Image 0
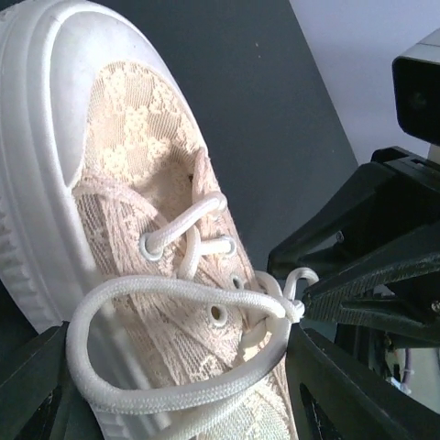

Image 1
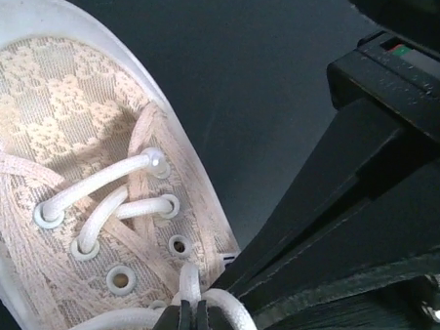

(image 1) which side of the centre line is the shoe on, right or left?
left

